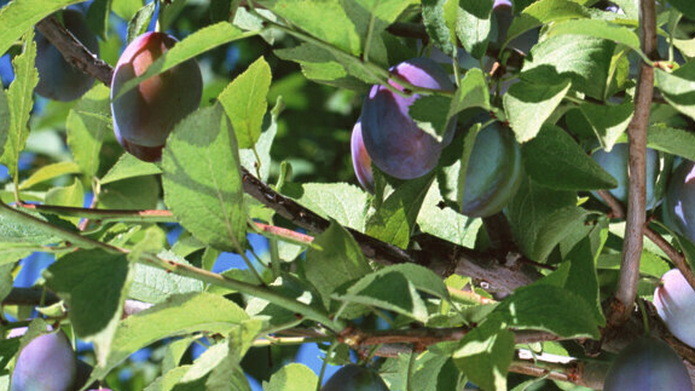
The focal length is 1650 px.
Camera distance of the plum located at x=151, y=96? 58.3 cm
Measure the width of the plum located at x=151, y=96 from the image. 3.1 cm
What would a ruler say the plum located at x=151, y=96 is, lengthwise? 4.4 cm
